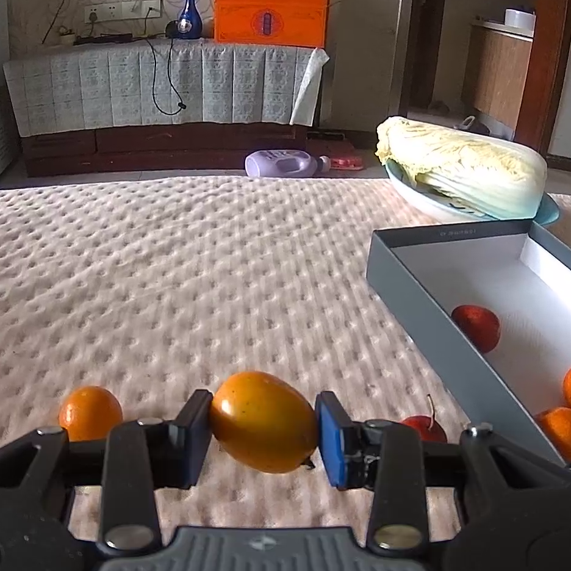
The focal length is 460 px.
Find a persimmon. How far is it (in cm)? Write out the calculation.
Location: (262, 423)
Opposite edges: (243, 465), (285, 382)
Apparent span = √((285 − 243)² + (465 − 382)²) = 93 px
Physical span ≈ 2.9 cm
Distance from the camera = focal length × physical span / apparent span = 460 × 2.9 / 93 = 14.3 cm
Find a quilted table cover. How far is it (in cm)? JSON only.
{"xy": [119, 291], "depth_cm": 31.9}
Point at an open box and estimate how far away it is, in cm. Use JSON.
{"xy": [413, 279], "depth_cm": 27.4}
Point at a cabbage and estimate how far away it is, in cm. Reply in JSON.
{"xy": [462, 166], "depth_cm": 43.0}
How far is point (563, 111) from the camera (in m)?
2.126
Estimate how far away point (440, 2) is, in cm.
275.0
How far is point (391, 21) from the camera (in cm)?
179.3
